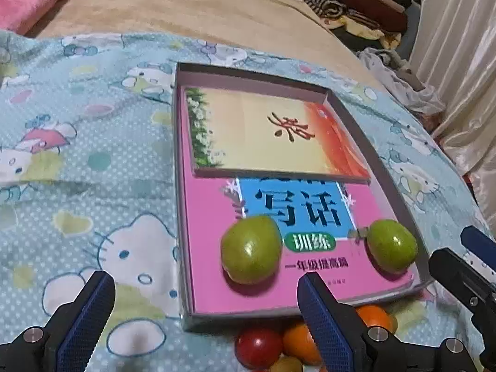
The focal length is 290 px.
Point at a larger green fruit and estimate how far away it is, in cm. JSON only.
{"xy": [251, 249], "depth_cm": 17.3}
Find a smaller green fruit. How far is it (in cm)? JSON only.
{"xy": [391, 244], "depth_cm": 20.6}
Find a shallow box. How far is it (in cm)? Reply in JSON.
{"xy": [376, 162], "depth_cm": 29.0}
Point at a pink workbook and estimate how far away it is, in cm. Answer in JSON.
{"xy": [214, 281], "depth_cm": 19.4}
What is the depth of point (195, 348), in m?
0.161
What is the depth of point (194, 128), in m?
0.280
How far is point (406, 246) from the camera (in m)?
0.201
